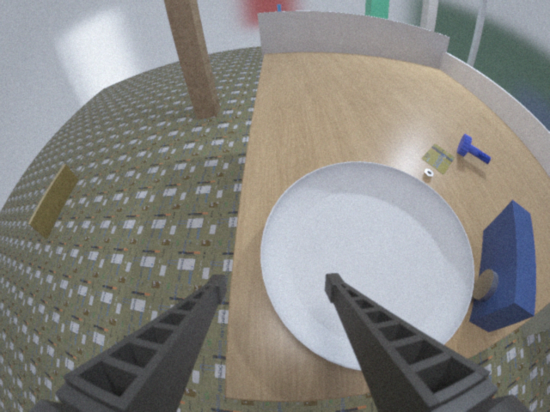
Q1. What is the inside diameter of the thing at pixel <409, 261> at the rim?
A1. 0.259 m

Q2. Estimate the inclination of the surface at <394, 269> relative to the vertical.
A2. 90°

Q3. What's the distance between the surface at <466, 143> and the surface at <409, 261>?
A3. 0.307 m

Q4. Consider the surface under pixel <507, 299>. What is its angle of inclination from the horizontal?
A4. 90°

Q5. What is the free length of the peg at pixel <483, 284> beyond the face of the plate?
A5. 0.010 m

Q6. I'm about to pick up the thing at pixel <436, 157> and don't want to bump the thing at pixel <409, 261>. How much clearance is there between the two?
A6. 0.105 m

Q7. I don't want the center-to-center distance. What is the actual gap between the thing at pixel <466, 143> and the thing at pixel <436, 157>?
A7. 0.015 m

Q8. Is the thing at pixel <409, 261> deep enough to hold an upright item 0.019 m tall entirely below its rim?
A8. Yes

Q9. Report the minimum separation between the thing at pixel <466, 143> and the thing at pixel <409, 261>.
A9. 0.194 m

